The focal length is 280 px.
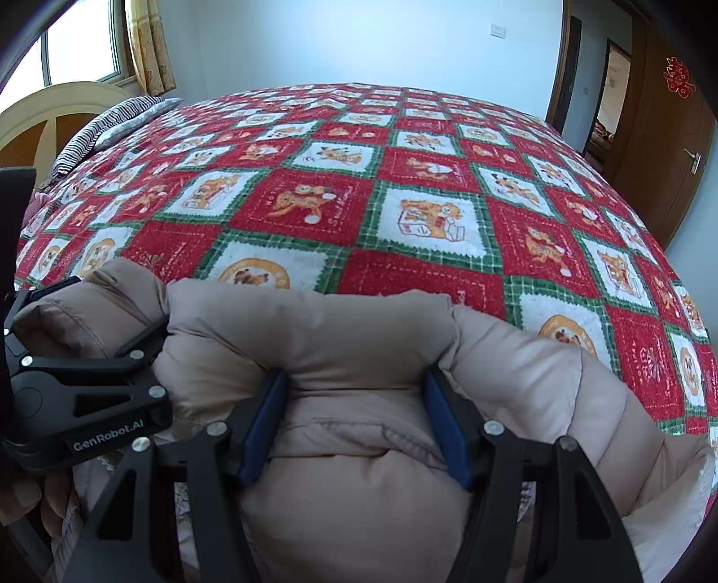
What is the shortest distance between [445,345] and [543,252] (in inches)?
5.29

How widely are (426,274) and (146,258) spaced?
201 mm

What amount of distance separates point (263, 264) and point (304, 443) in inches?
4.26

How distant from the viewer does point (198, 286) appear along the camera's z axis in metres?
0.121

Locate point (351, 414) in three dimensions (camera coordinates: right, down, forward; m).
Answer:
(0.000, 0.039, 0.095)

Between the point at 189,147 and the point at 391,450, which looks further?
the point at 189,147

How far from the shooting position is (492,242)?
0.171 m

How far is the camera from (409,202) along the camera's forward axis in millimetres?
200

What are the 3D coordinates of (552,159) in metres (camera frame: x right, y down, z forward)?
(0.321, -0.233, 0.304)

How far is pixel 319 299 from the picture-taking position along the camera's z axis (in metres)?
0.115

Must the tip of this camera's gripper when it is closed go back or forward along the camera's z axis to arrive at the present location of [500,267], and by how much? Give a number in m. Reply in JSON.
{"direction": "forward", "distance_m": 0.028}

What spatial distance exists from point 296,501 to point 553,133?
0.891 m

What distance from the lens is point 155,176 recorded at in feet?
0.903

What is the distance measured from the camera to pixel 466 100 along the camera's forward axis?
598 millimetres

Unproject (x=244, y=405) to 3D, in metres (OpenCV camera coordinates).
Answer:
(-0.036, 0.033, 0.083)

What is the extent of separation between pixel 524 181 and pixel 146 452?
371mm

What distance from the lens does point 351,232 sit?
175 mm

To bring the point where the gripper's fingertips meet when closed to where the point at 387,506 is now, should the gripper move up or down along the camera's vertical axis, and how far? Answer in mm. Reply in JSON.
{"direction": "down", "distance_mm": 25}

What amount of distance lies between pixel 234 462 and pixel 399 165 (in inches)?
10.65

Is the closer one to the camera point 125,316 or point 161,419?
point 161,419

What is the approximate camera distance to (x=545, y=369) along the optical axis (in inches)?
3.55

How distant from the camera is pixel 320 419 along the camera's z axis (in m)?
0.092

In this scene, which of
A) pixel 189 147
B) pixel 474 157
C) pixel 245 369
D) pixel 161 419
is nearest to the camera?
pixel 161 419

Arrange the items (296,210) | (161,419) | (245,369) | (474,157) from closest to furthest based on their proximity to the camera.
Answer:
(161,419) → (245,369) → (296,210) → (474,157)

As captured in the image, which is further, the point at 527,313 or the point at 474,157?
the point at 474,157

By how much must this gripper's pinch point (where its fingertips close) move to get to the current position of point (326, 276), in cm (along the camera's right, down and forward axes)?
(-1.5, -5.3, 2.4)

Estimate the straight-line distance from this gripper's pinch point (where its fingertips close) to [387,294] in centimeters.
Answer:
4.9
